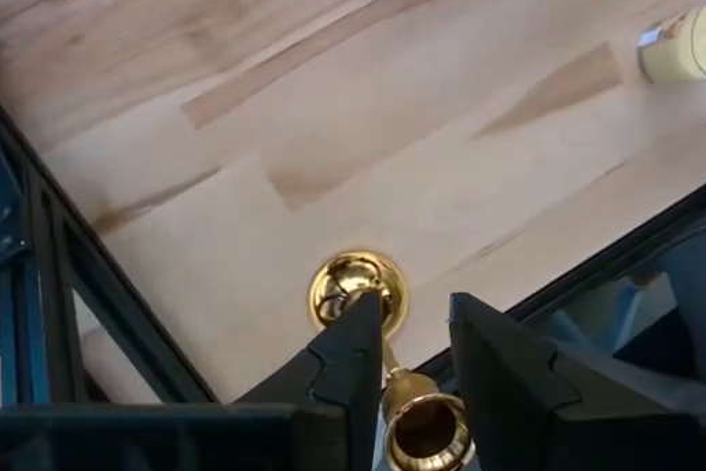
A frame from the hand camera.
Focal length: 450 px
Query: Is the pale yellow candle on the gripper's right or left side?
Result: The pale yellow candle? right.
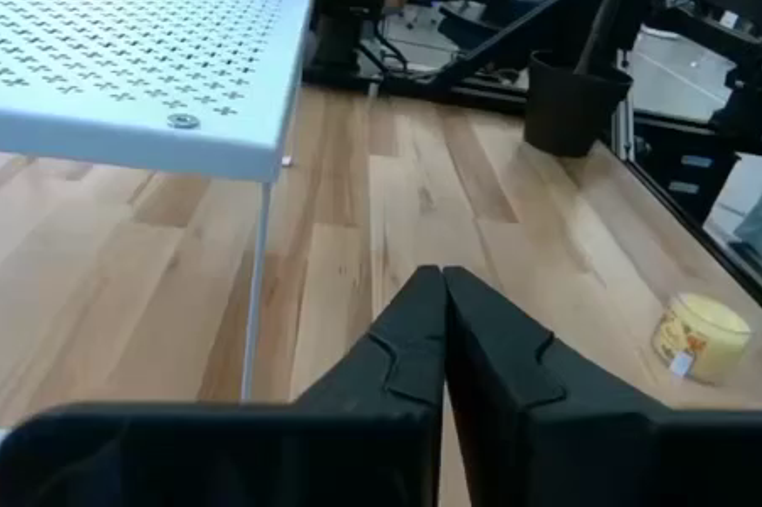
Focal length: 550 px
Query: Is the yellow jar candle on the gripper's right or left side?
Result: The yellow jar candle? right.
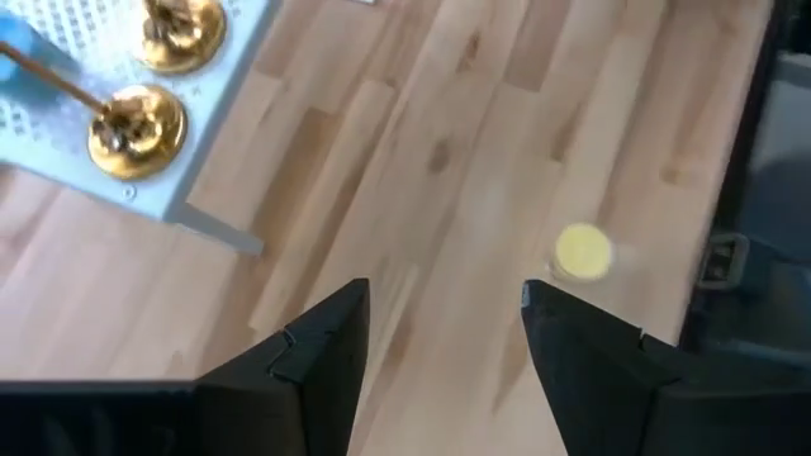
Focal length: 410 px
Query: Is the brass candle stick holder at 184,23 on the gripper's right or left side?
Result: The brass candle stick holder at 184,23? left.
